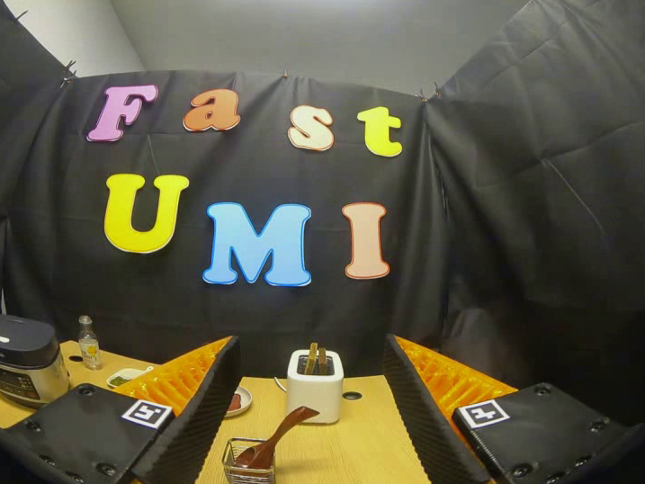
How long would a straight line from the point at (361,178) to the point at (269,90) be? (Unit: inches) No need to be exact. 23 inches
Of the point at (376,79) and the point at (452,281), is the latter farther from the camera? no
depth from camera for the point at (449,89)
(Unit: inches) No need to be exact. 41 inches
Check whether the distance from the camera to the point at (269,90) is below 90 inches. yes
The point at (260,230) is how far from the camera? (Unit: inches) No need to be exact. 37 inches
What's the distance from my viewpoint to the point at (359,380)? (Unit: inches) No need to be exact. 33 inches
